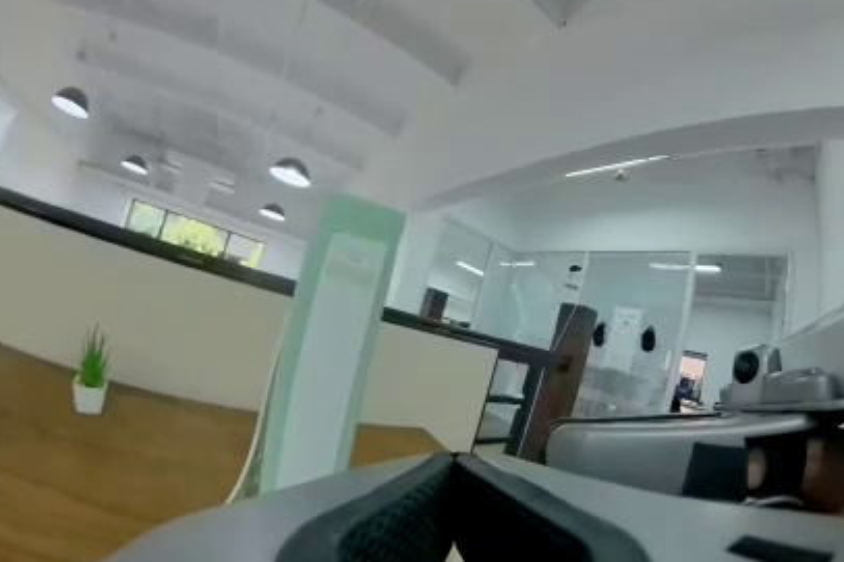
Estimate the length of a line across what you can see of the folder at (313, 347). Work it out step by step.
Actual size ~ 4.5 cm
Endpoints: (281, 340), (370, 360)
Size in pixels = sqrt((370 - 281)**2 + (360 - 340)**2) = 91 px
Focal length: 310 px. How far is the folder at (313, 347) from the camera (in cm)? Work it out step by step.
Depth = focal length * actual size / size in pixels = 310 * 4.5 / 91 = 15.3 cm
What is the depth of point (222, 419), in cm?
48.5
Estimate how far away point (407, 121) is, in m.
3.786
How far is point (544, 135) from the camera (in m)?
1.825
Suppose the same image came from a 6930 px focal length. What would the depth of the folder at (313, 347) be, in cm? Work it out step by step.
Depth = focal length * actual size / size in pixels = 6930 * 4.5 / 91 = 342.7 cm
